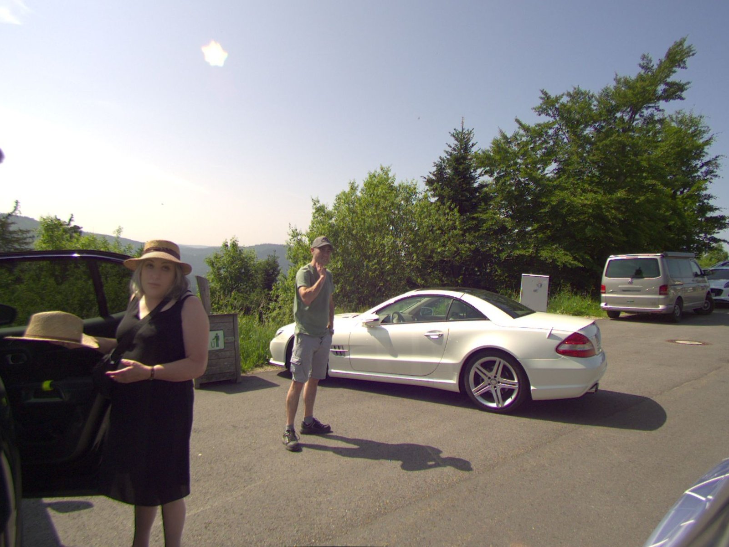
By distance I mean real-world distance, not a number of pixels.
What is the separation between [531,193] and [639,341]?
10002 mm

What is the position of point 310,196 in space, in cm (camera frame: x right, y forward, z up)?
(-222, 1835, 304)

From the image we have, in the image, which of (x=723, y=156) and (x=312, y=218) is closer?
(x=312, y=218)

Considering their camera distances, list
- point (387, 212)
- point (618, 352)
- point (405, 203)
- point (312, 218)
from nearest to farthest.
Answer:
point (618, 352) → point (387, 212) → point (405, 203) → point (312, 218)

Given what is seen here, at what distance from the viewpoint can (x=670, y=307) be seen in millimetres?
13263

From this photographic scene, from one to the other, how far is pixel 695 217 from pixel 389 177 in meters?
15.9

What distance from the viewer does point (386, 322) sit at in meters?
6.07

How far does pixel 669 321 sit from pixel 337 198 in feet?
43.8

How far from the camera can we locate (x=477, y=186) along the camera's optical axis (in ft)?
71.4

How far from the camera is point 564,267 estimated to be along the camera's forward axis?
64.1 ft

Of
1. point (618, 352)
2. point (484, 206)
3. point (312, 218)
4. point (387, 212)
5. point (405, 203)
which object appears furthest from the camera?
point (312, 218)

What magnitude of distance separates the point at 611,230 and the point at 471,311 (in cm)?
1510

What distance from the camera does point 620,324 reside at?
1287cm

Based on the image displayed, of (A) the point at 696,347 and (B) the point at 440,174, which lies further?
(B) the point at 440,174

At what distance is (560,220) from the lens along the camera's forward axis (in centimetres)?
2200

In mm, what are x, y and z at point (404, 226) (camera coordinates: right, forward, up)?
(1473, 16879, 1687)

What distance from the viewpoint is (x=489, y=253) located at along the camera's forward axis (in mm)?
20480

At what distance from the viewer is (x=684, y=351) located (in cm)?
877

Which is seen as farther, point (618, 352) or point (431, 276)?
point (431, 276)

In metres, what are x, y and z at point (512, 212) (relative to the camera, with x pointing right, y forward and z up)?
(7.05, 22.04, 2.81)

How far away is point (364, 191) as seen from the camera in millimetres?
18880

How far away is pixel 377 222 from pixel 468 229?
4.44 m

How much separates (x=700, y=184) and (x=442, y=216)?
46.1 feet
